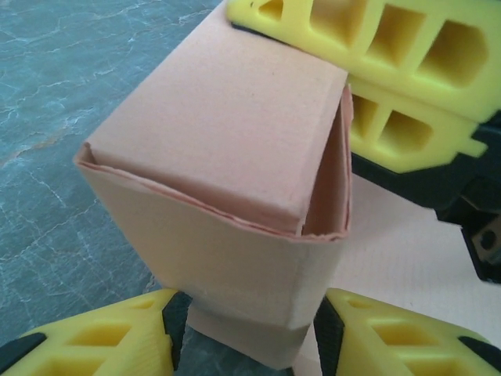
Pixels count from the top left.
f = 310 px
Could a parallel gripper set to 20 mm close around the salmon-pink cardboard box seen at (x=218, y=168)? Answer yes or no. no
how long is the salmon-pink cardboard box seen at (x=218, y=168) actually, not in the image 70 mm
